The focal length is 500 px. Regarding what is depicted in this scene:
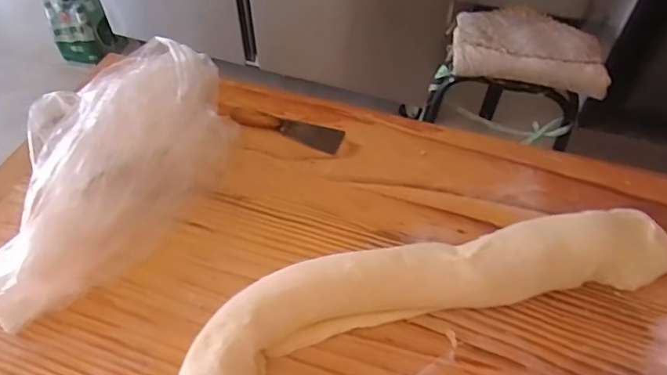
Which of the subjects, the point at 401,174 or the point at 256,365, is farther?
the point at 401,174

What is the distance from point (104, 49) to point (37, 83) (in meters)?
0.35

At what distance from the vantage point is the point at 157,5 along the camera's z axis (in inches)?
83.96

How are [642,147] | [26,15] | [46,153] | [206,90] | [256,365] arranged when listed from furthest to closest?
[26,15]
[642,147]
[206,90]
[46,153]
[256,365]

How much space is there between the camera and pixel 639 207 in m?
0.62

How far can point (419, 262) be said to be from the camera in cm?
55.7

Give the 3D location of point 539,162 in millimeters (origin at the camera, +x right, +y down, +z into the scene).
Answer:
(265, -33, 676)

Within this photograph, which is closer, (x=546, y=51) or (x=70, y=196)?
(x=70, y=196)

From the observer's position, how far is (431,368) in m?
0.52

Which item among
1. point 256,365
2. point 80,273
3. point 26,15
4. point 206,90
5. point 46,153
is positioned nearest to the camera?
point 256,365

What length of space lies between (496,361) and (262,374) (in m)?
0.23

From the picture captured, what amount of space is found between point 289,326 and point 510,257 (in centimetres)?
24.4

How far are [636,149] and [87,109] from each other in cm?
124.2

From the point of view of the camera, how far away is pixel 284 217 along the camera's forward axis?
62.9cm

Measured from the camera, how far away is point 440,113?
129.6 centimetres

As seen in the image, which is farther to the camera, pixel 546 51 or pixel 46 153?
pixel 546 51

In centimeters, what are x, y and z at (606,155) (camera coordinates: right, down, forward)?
(68.0, -8.2, 132.5)

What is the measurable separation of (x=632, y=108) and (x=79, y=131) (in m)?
1.21

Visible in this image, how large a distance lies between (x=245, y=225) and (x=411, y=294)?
0.22 m

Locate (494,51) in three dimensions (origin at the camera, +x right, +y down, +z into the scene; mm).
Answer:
(338, -291, 1091)

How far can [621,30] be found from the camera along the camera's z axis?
3.804ft

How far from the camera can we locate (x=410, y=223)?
62.3cm

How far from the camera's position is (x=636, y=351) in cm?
53.2
